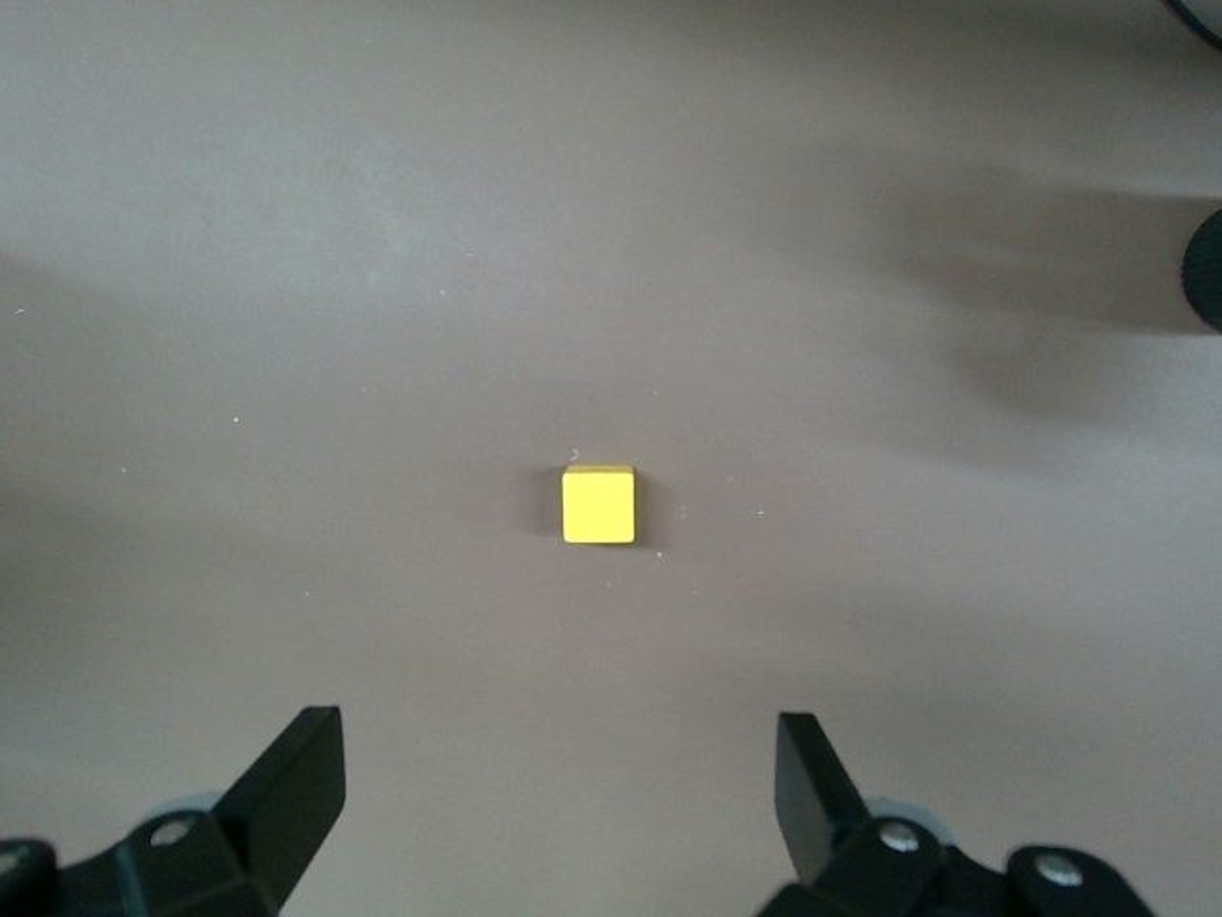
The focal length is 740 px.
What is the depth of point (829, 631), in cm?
57.0
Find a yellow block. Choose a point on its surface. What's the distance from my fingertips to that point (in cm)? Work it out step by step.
Where the fingertips would meet: pixel (567, 730), depth ≈ 16.4 cm
Yellow block: pixel (600, 491), depth ≈ 51.4 cm
Ahead = object depth - fingertip depth = 51.4 - 16.4 = 35.0 cm
Right of the fingertips ≈ 0.0 cm
Down from the fingertips ≈ -3.9 cm
Total distance = √(ahead² + right² + down²) = √(35.0² + 0.0² + (-3.9)²) = 35.2 cm
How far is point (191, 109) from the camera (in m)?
0.546
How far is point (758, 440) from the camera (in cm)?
55.7
